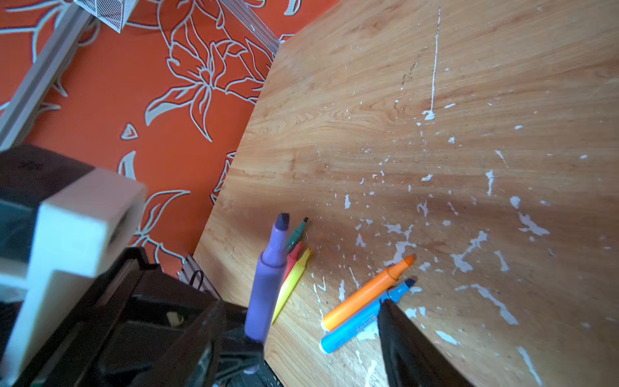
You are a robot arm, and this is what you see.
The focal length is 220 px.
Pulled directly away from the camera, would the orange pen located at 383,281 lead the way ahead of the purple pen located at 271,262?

yes

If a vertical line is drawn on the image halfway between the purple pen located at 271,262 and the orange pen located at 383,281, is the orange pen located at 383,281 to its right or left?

right

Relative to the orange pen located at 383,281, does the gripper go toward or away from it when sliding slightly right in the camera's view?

toward

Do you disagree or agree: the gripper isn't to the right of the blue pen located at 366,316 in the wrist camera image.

agree

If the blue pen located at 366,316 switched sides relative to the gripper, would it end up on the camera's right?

no

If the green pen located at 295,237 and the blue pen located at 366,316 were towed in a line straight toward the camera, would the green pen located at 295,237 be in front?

no

